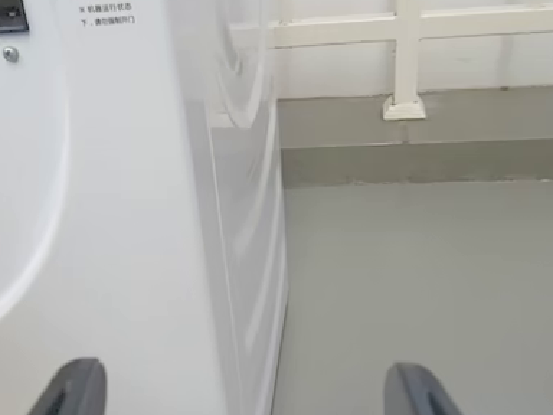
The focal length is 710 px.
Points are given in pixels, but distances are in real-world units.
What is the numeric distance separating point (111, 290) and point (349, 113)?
0.831 meters

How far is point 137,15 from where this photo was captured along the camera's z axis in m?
0.360

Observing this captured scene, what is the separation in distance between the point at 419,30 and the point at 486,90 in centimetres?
22.7

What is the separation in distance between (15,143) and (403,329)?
0.533m

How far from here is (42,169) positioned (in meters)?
0.423

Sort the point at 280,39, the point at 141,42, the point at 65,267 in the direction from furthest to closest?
1. the point at 280,39
2. the point at 65,267
3. the point at 141,42

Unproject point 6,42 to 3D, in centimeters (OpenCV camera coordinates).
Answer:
(-15.1, -9.2, 39.2)

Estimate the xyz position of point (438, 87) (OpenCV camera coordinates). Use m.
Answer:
(0.275, -0.205, 1.265)

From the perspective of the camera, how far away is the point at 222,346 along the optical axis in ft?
1.529

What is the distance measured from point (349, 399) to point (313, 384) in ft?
0.146

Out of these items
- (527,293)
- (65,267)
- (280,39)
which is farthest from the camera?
(280,39)

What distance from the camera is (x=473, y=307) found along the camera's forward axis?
2.789ft

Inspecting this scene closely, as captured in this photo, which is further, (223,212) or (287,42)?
(287,42)

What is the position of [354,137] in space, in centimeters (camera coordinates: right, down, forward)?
(11.9, -10.7, 113.0)

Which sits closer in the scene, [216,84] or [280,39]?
[216,84]

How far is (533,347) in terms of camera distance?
2.544 ft

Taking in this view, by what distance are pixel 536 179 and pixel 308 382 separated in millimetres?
552

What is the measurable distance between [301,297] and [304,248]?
0.394 ft

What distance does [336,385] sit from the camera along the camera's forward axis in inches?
29.49

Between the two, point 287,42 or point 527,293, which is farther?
point 287,42

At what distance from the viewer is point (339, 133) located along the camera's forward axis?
114.5cm

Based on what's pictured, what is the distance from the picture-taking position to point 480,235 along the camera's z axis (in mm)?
990

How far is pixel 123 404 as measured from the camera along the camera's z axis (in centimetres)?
48.7
